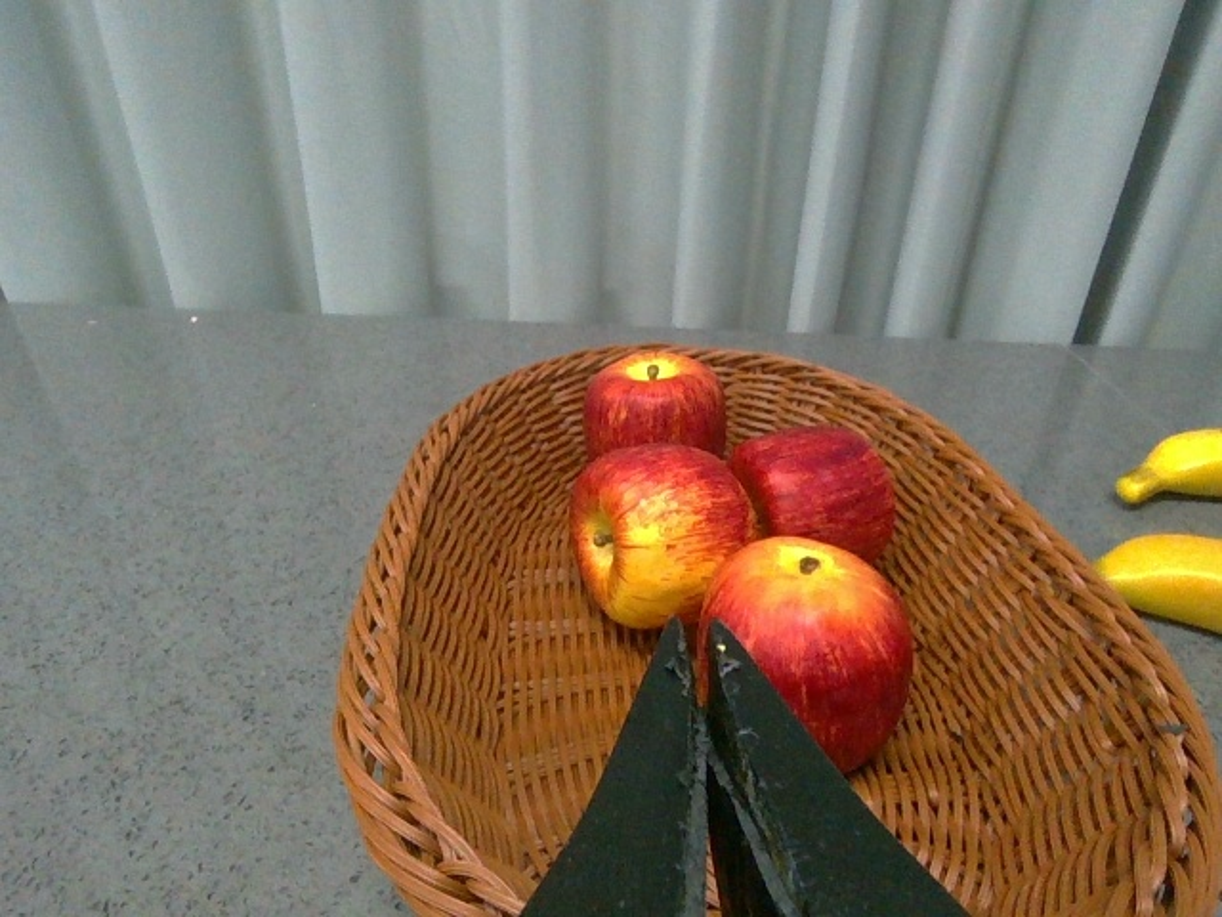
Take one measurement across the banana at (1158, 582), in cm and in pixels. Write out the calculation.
Real size ≈ 3.7 cm
Opposite edges: (1158, 533), (1158, 616)
Size in the image = 616 - 533 = 83 px
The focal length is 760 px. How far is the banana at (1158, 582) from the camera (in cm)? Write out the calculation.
Depth = focal length × real size / size in the image = 760 × 3.7 / 83 = 33.9 cm
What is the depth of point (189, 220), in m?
0.630
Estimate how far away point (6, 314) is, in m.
0.650
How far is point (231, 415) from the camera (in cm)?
48.8
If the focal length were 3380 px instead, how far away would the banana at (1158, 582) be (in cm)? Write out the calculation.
Depth = focal length × real size / size in the image = 3380 × 3.7 / 83 = 150.7 cm
